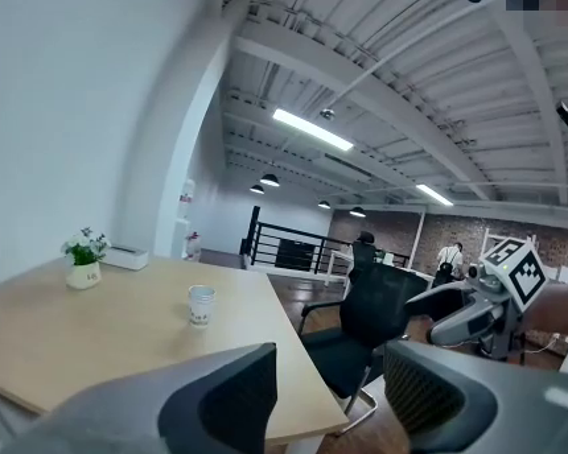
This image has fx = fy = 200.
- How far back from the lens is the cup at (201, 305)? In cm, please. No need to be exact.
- About 50 cm from the camera.
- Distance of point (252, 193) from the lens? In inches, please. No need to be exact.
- Its depth is about 204 in.
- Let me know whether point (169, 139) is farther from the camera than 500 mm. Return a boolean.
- True
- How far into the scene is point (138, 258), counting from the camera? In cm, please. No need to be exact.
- Looks like 79 cm.
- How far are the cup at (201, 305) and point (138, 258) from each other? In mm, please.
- roughly 502 mm
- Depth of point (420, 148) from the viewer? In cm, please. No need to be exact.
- Depth: 266 cm.
